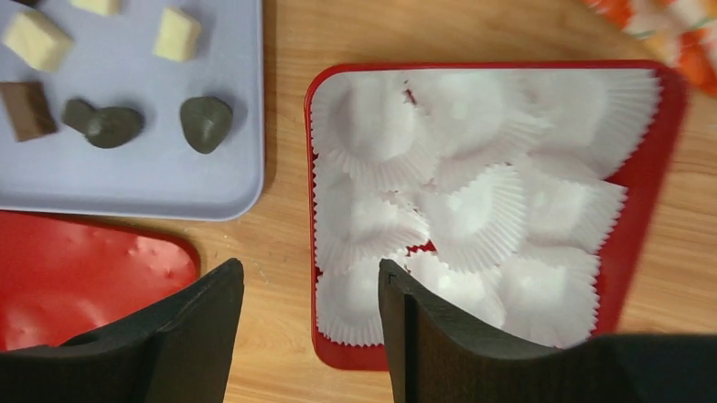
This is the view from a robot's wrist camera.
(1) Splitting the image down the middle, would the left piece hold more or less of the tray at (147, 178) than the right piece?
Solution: more
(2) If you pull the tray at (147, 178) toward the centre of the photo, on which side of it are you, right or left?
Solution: right
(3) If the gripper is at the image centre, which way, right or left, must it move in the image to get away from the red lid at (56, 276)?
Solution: right
